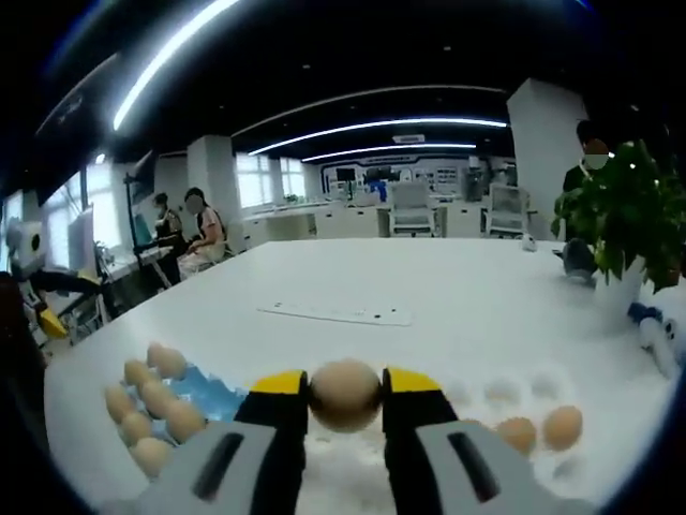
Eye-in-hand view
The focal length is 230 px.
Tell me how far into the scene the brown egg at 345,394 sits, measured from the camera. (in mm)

Maybe 96 mm.

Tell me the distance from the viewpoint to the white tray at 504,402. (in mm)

Roughly 157 mm.

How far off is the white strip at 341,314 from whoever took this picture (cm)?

I'd estimate 38.4 cm.

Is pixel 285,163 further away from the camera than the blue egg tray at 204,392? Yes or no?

yes

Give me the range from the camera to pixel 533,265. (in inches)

Maybe 18.4 in.

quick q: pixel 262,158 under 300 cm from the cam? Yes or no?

no

